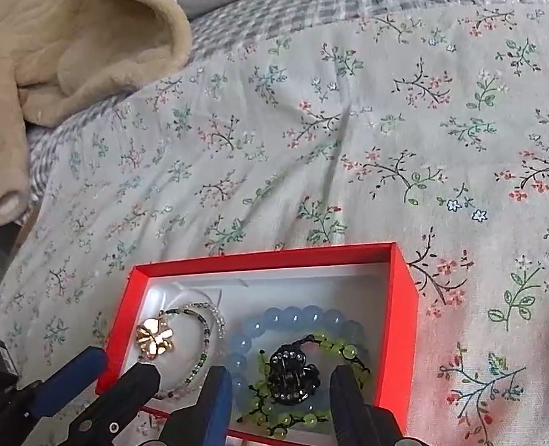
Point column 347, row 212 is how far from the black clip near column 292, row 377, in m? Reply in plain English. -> Around 0.132 m.
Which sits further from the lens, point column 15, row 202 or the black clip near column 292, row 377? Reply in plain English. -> Point column 15, row 202 is the more distant one.
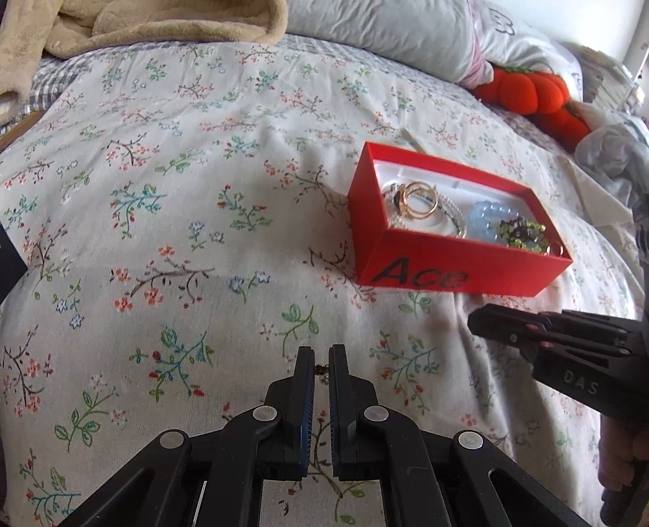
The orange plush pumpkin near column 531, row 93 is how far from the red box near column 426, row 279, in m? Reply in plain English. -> Around 0.833 m.
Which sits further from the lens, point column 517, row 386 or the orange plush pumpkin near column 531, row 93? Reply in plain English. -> The orange plush pumpkin near column 531, row 93 is the more distant one.
